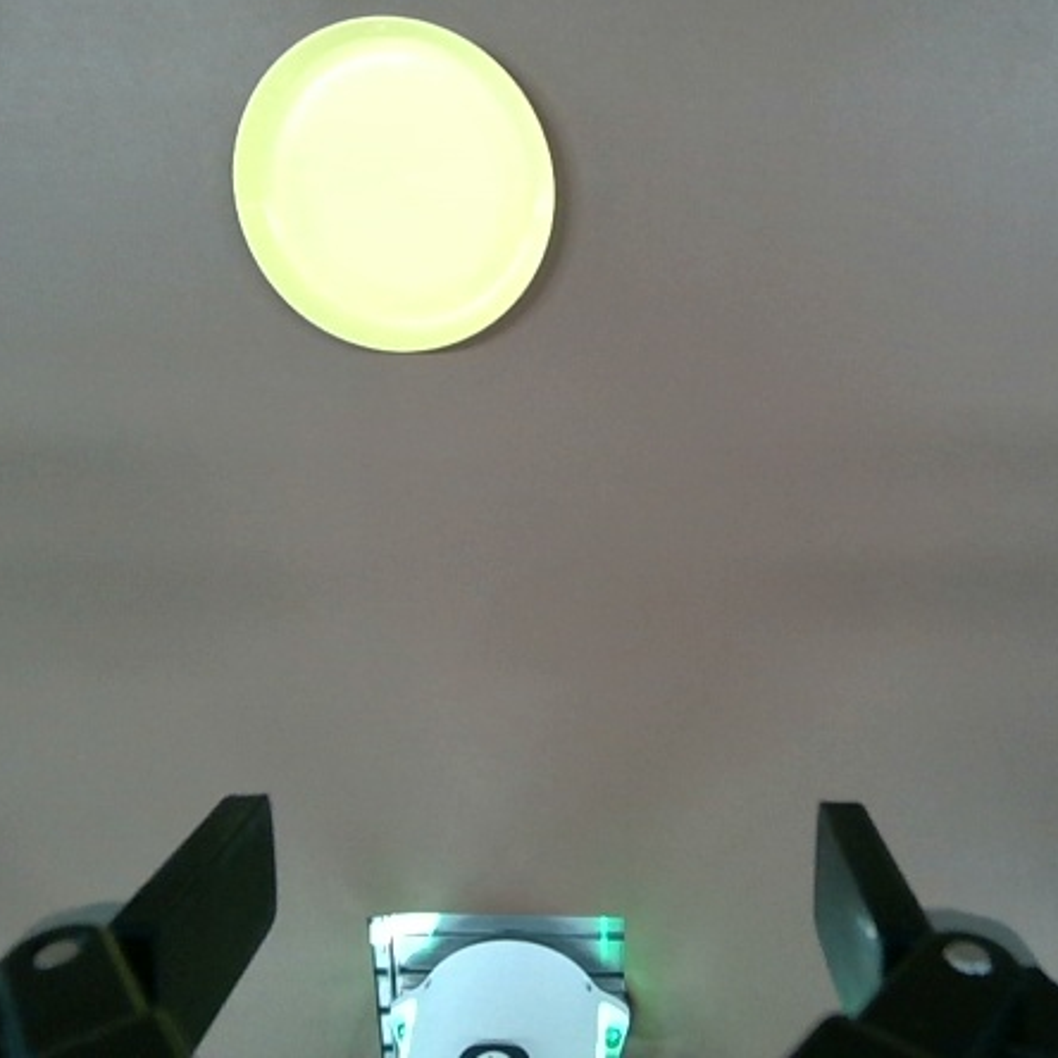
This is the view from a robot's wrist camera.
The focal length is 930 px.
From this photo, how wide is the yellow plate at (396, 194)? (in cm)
18.6 centimeters

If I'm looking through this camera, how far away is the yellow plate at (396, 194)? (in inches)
21.5 inches

